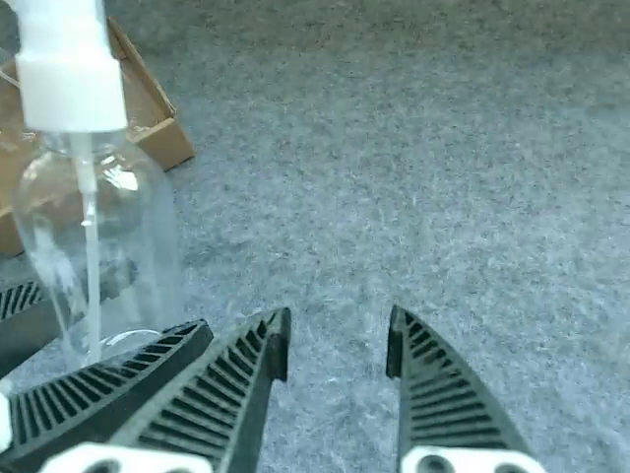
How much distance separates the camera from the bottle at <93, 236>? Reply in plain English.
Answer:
The bottle at <93, 236> sits about 12.6 cm away.
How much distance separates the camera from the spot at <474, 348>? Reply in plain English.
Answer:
The spot at <474, 348> sits about 26.1 cm away.
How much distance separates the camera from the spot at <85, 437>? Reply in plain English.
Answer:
The spot at <85, 437> sits about 12.7 cm away.
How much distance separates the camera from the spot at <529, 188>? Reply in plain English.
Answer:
The spot at <529, 188> sits about 30.3 cm away.
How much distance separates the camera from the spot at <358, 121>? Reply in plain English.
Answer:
The spot at <358, 121> sits about 34.5 cm away.
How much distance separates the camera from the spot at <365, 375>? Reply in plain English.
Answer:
The spot at <365, 375> sits about 26.1 cm away.
